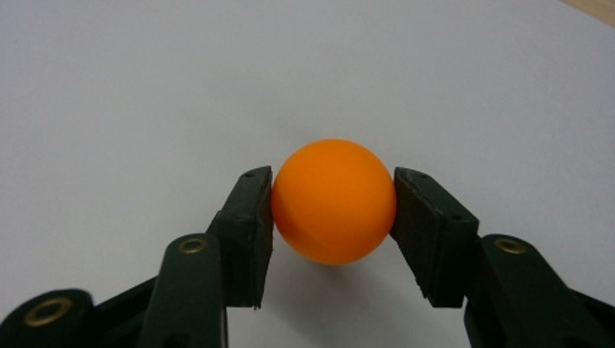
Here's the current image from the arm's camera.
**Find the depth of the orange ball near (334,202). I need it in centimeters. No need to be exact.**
8 cm.

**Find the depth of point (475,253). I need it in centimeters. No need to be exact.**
7 cm.

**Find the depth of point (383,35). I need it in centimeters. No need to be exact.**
20 cm.

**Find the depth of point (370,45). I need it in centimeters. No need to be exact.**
20 cm.

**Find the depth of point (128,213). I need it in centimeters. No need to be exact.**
14 cm.

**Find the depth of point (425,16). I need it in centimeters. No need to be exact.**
21 cm.

